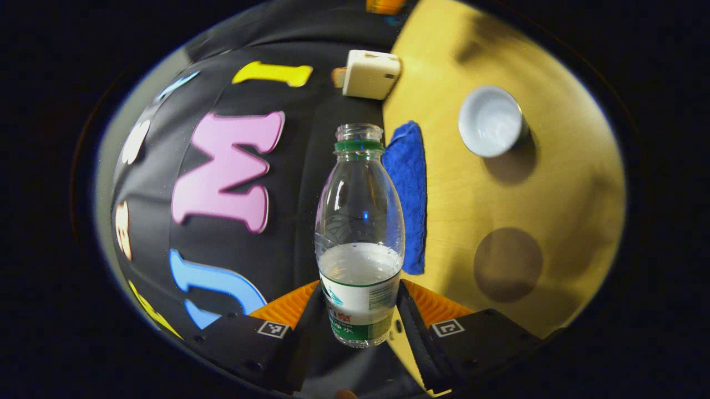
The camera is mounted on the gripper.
> Which is closer: the surface at (354, 280), the surface at (244, 103)?
the surface at (354, 280)
> Which is closer: the surface at (247, 142), the surface at (416, 233)?
the surface at (416, 233)
> Estimate depth: the surface at (284, 126). I need it in inches.
16.8 in
> Find out if the surface at (303, 144) is farther than 40 in from the camera
Write 1 for yes and 0 for no.
0
> In this picture, how far from the camera is the surface at (382, 80), in inches?
16.9 in
> Distance between the surface at (416, 233) and the surface at (284, 126) please
I need it in inches.
17.7 in
> Tell me the distance between the surface at (244, 103) and the surface at (303, 144). I need it in inches.
10.8 in
